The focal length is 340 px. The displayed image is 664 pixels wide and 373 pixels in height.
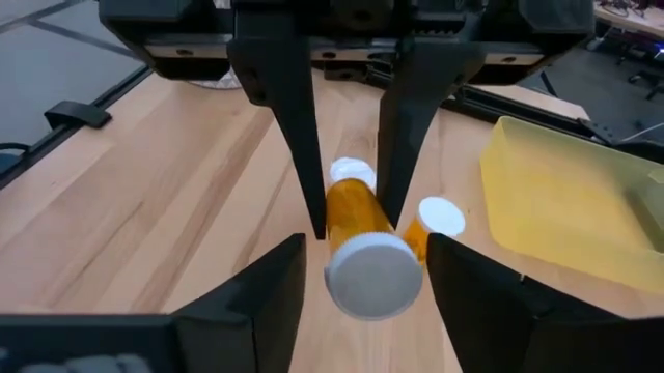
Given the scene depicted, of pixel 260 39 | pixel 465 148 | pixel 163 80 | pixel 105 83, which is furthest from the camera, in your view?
pixel 105 83

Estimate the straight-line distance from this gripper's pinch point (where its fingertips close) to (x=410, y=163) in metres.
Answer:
0.042

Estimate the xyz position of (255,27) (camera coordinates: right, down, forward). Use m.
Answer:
(-0.028, -0.059, 0.122)

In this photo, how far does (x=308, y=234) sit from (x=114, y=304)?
0.172 m

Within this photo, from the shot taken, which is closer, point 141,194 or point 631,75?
point 141,194

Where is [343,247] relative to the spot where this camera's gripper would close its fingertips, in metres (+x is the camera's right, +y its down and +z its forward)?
(-0.008, -0.002, -0.016)

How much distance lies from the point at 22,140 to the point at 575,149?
669 mm

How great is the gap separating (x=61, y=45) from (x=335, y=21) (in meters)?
2.408

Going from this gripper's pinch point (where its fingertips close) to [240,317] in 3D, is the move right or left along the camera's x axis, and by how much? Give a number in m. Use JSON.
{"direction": "left", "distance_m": 0.026}

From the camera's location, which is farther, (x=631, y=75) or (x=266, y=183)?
(x=631, y=75)

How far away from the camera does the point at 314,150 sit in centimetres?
13.1

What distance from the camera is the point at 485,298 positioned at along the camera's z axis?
72 mm

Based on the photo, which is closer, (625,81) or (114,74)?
(114,74)

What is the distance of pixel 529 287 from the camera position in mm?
69

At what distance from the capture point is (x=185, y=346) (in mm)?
37

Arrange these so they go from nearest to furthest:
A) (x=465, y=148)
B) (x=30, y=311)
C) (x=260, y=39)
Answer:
1. (x=260, y=39)
2. (x=30, y=311)
3. (x=465, y=148)

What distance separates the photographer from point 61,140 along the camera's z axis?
352 mm

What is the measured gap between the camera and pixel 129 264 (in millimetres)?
280

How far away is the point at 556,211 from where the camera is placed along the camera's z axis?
1.472 feet

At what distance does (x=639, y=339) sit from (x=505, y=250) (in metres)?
0.384

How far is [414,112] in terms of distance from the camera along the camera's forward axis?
5.15 inches

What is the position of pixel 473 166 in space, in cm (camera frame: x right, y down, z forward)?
(20.0, -3.2, 47.8)

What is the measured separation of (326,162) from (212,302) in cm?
35.9

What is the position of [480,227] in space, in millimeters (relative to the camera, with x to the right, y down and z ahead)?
(176, 47, 399)

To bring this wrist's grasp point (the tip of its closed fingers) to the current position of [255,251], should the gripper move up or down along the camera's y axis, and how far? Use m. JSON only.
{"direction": "down", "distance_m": 0.040}

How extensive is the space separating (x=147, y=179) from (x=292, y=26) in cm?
28.5

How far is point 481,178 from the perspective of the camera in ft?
1.519
